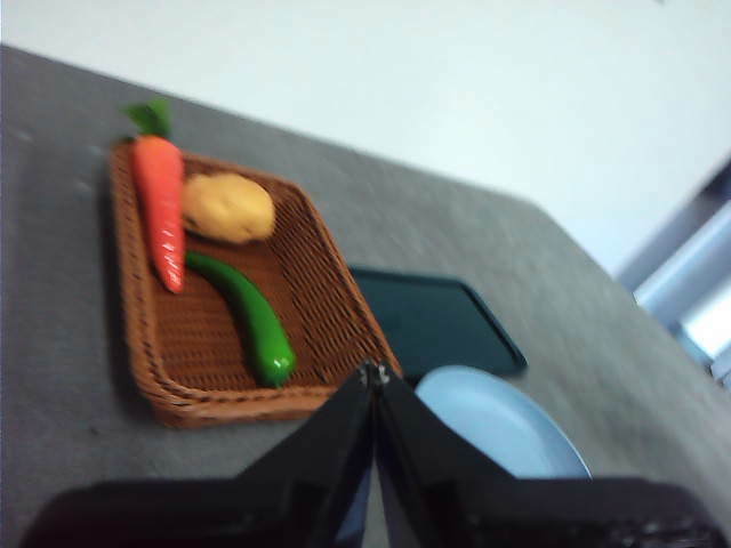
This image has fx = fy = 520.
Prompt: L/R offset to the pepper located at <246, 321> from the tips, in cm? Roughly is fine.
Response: Left by 10 cm

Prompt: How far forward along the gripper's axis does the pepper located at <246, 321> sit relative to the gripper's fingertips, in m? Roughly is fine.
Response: About 0.25 m

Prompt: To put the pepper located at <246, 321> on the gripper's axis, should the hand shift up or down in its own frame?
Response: Down

